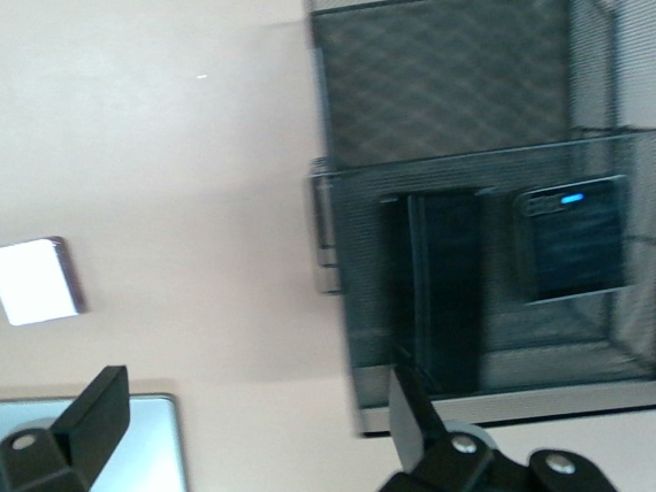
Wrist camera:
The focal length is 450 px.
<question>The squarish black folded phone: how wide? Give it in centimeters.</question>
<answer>I'd put it at 7.4 centimeters.</answer>
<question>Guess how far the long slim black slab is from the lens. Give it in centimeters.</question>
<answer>It's about 33.4 centimeters away.</answer>
